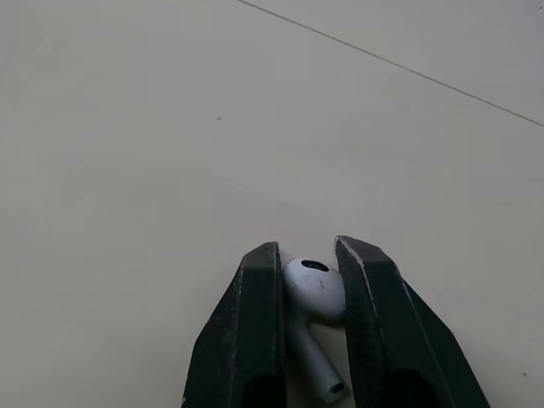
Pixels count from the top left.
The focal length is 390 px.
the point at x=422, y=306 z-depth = 0.067 m
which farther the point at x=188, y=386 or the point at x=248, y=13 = the point at x=248, y=13
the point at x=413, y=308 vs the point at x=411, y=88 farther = the point at x=411, y=88
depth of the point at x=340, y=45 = 0.176 m
